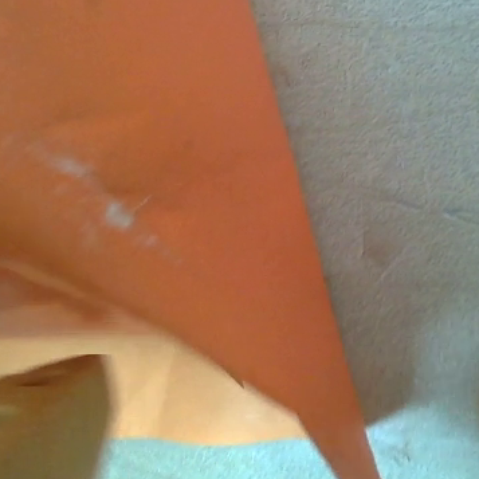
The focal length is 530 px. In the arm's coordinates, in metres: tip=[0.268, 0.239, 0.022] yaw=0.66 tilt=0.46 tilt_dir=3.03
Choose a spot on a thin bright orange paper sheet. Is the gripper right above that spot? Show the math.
Thin bright orange paper sheet: pixel (82, 167)
Going straight down, the gripper lands at: (317, 356)
Error right in the image: about -0.050 m
Error up in the image: about 0.036 m
Image right, in the arm's axes = (cos(yaw), sin(yaw)) = (cos(0.66), sin(0.66)) = (0.790, 0.613)
Image up, in the arm's axes = (-sin(yaw), cos(yaw)) = (-0.613, 0.790)
Move = error right * image right + error up * image up = -0.050 * (0.790, 0.613) + 0.036 * (-0.613, 0.790) = (-0.062, -0.002) m
Target = tip + move = (0.268, 0.239) + (-0.062, -0.002) = (0.206, 0.237) m
Length of the move = sqrt((-0.062)^2 + (-0.002)^2) = 0.062 m
Lined up (within 0.02 m)? 0.062 >= 0.02, so no
